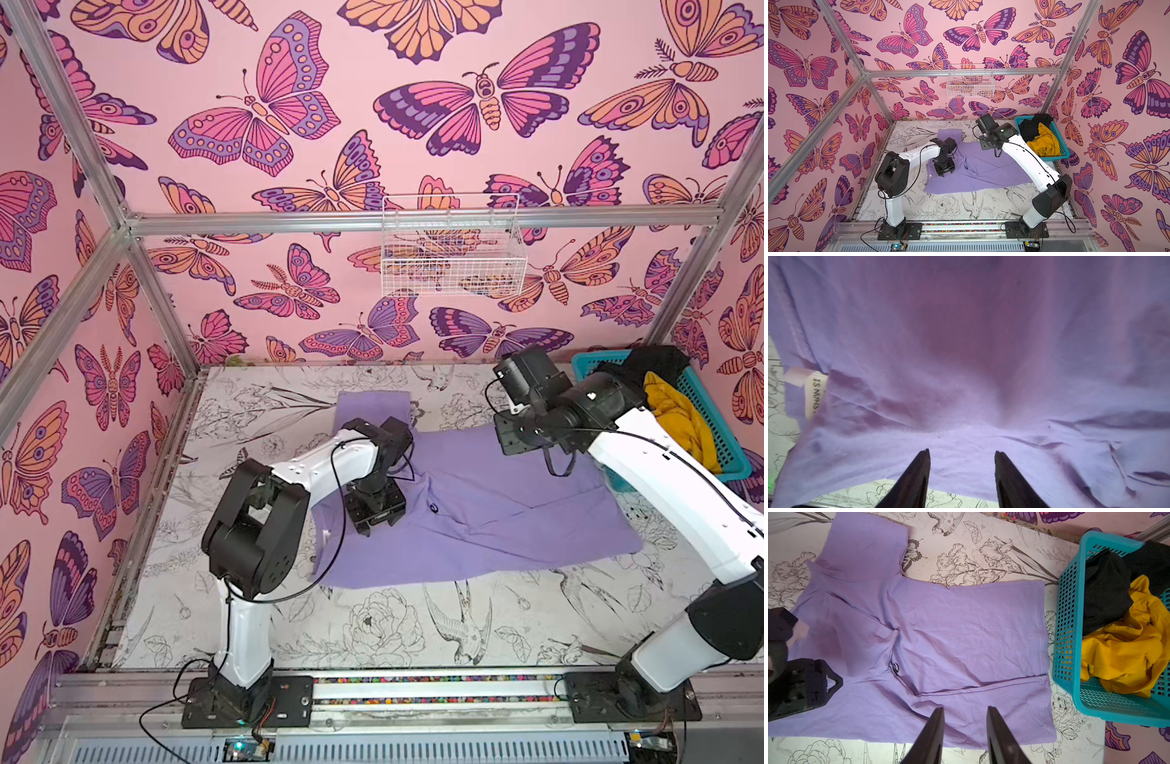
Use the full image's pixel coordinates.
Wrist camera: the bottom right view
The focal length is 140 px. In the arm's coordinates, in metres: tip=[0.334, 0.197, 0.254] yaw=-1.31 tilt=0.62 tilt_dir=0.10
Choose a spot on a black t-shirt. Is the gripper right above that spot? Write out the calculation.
Black t-shirt: at (1105, 594)
Spot straight below the gripper: (954, 674)
Offset right in the image: about 0.312 m
Offset up in the image: about 0.162 m
Image right, in the arm's axes = (cos(yaw), sin(yaw)) = (cos(-1.31), sin(-1.31)) = (0.258, -0.966)
Image up, in the arm's axes = (-sin(yaw), cos(yaw)) = (0.966, 0.258)
Move = offset right * image right + offset up * image up = 0.312 * (0.258, -0.966) + 0.162 * (0.966, 0.258) = (0.237, -0.260) m
New position = tip + move = (0.334, 0.197) + (0.237, -0.260) = (0.571, -0.063) m
Distance to move = sqrt(0.237^2 + (-0.260)^2) = 0.352 m
Lined up (within 0.02 m)? 0.352 >= 0.02, so no
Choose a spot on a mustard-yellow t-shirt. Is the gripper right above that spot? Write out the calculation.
Mustard-yellow t-shirt: at (1127, 652)
Spot straight below the gripper: (954, 674)
Offset right in the image: about 0.334 m
Offset up in the image: about 0.050 m
Image right, in the arm's axes = (cos(yaw), sin(yaw)) = (cos(-1.31), sin(-1.31)) = (0.258, -0.966)
Image up, in the arm's axes = (-sin(yaw), cos(yaw)) = (0.966, 0.258)
Move = offset right * image right + offset up * image up = 0.334 * (0.258, -0.966) + 0.050 * (0.966, 0.258) = (0.134, -0.310) m
New position = tip + move = (0.334, 0.197) + (0.134, -0.310) = (0.468, -0.113) m
Distance to move = sqrt(0.134^2 + (-0.310)^2) = 0.338 m
Lined up (within 0.02 m)? 0.338 >= 0.02, so no
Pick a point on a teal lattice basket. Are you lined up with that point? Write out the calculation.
Teal lattice basket: at (1068, 621)
Spot straight below the gripper: (954, 674)
Offset right in the image: about 0.256 m
Offset up in the image: about 0.115 m
Image right, in the arm's axes = (cos(yaw), sin(yaw)) = (cos(-1.31), sin(-1.31)) = (0.258, -0.966)
Image up, in the arm's axes = (-sin(yaw), cos(yaw)) = (0.966, 0.258)
Move = offset right * image right + offset up * image up = 0.256 * (0.258, -0.966) + 0.115 * (0.966, 0.258) = (0.177, -0.218) m
New position = tip + move = (0.334, 0.197) + (0.177, -0.218) = (0.511, -0.021) m
Distance to move = sqrt(0.177^2 + (-0.218)^2) = 0.281 m
Lined up (within 0.02 m)? 0.281 >= 0.02, so no
